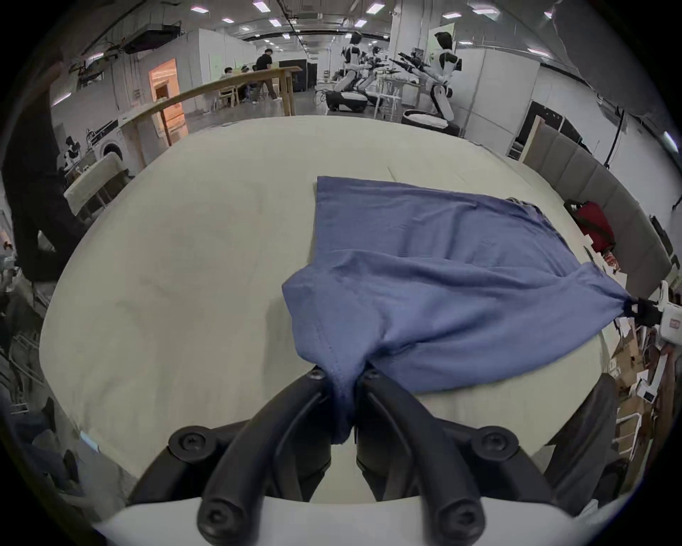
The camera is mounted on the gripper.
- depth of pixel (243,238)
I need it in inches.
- 9.8 in or so.
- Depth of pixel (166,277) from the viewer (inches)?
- 8.1 in or so.
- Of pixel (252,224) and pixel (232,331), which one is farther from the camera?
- Pixel (252,224) is further.
